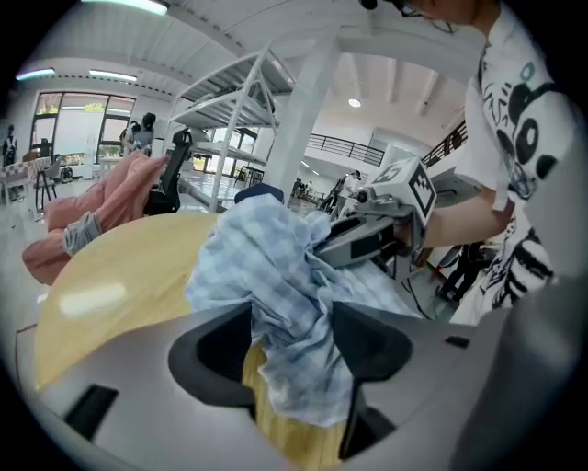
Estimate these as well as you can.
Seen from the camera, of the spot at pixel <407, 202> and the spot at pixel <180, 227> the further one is the spot at pixel <180, 227>.
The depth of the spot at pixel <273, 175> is 122 cm.
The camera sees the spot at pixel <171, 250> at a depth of 22 cm.
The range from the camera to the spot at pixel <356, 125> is 552 cm.
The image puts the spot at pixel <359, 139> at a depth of 566 cm.
